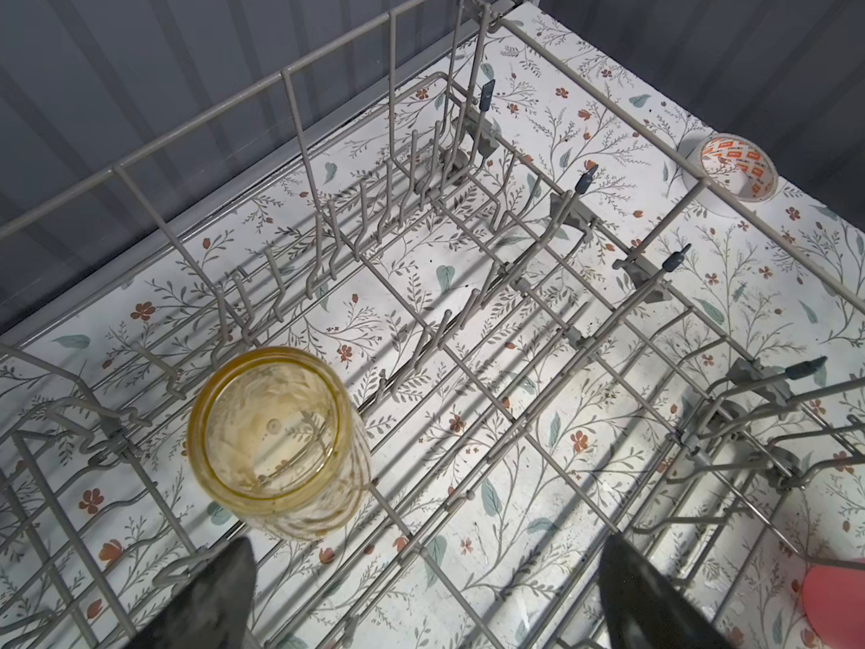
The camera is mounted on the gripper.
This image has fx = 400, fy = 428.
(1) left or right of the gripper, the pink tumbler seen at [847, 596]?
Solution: Right
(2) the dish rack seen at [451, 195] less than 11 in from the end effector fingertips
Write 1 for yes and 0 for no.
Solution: 0
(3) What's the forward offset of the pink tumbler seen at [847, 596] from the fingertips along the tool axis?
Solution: 10.6 cm
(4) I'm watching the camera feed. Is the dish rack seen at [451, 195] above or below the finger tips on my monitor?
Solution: Above
